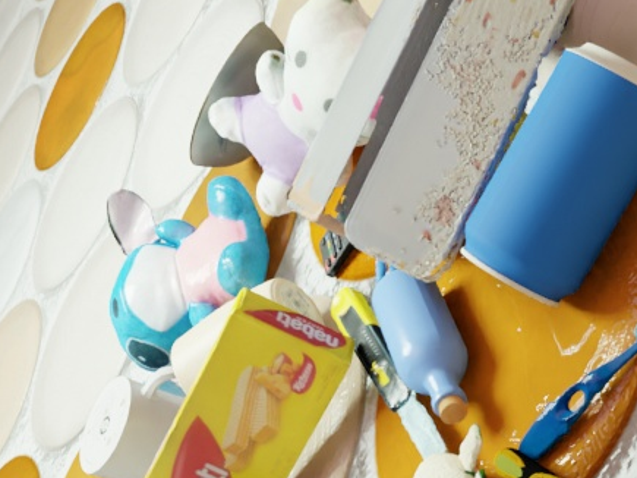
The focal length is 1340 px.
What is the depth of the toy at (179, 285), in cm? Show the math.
Edges: (140, 197), (140, 369)
Physical span across the view ~ 15.5 cm
Apparent span = 369 - 197 = 172 px
Distance = focal length * physical span / apparent span = 1340 * 15.5 / 172 = 120.8 cm
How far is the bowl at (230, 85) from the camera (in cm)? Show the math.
Edges: (258, 22), (215, 167)
Physical span across the view ~ 14.3 cm
Apparent span = sqrt((258 - 215)**2 + (167 - 22)**2) = 151 px
Distance = focal length * physical span / apparent span = 1340 * 14.3 / 151 = 126.9 cm
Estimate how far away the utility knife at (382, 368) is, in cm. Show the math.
Edges: (340, 291), (431, 456)
Physical span across the view ~ 13.2 cm
Apparent span = sqrt((431 - 340)**2 + (456 - 291)**2) = 188 px
Distance = focal length * physical span / apparent span = 1340 * 13.2 / 188 = 94.1 cm
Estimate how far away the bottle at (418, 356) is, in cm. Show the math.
Edges: (390, 269), (458, 422)
Physical span across the view ~ 11.1 cm
Apparent span = sqrt((458 - 390)**2 + (422 - 269)**2) = 167 px
Distance = focal length * physical span / apparent span = 1340 * 11.1 / 167 = 89.1 cm
